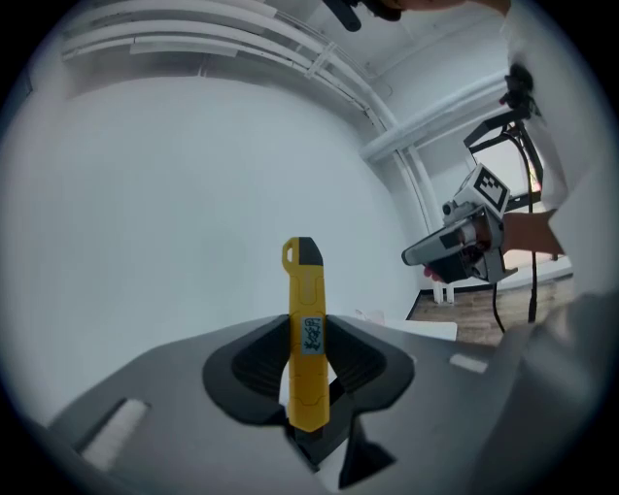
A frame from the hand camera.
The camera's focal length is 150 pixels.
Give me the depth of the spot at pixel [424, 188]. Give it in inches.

Approx. 45.1 in.

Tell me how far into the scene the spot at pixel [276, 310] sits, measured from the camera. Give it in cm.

Approx. 47.8 cm.

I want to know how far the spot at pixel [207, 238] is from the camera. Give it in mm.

Approx. 410 mm.

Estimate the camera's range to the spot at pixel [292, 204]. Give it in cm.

Approx. 65.7 cm.

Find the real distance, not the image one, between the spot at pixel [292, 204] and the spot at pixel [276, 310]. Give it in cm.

Approx. 45.5 cm.

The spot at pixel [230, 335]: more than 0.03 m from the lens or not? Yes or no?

Yes.

